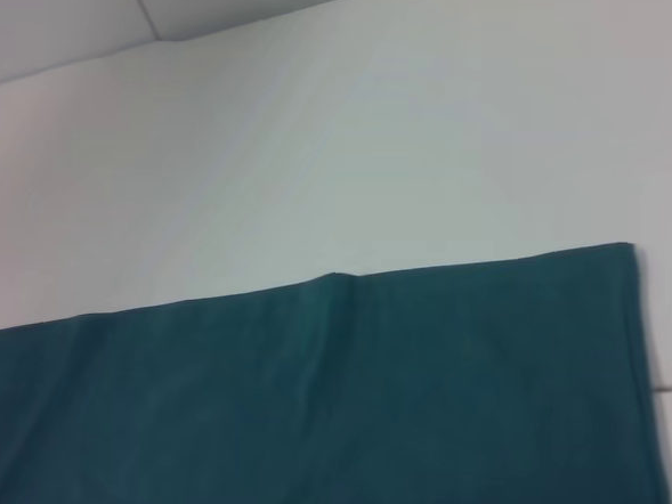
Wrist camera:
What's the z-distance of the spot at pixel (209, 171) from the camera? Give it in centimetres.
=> About 59.8 cm from the camera.
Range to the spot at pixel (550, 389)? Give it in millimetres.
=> Roughly 333 mm from the viewpoint.
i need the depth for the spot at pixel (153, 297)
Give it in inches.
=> About 19.1 in from the camera.
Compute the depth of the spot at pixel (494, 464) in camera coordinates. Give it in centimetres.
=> Looks like 30.9 cm.
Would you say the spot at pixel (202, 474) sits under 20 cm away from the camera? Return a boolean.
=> false
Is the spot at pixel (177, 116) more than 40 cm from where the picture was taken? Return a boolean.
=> true
